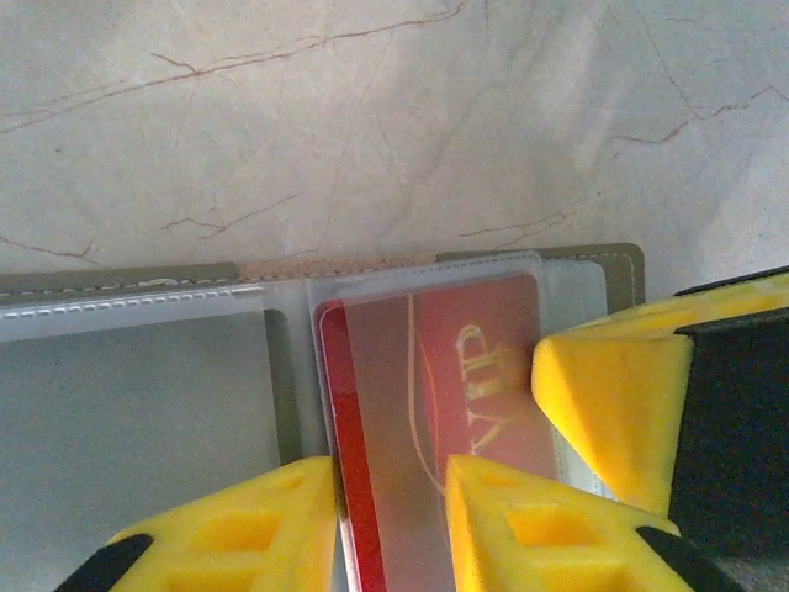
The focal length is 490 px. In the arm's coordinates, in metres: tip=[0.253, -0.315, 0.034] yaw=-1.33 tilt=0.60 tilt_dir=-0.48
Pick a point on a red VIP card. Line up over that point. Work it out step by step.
Red VIP card: at (428, 369)
Spot straight below the gripper: (384, 474)
Offset right in the image ~ 0.010 m
Offset up in the image ~ 0.020 m
Image right, in the arm's axes = (cos(yaw), sin(yaw)) = (cos(-1.33), sin(-1.33)) = (0.238, -0.971)
Image up, in the arm's axes = (-sin(yaw), cos(yaw)) = (0.971, 0.238)
Move = offset right * image right + offset up * image up = 0.010 * (0.238, -0.971) + 0.020 * (0.971, 0.238) = (0.022, -0.005) m
Target = tip + move = (0.253, -0.315) + (0.022, -0.005) = (0.275, -0.320) m
Distance to move = sqrt(0.022**2 + (-0.005)**2) = 0.023 m
Already lined up (within 0.02 m)? 0.023 >= 0.02, so no
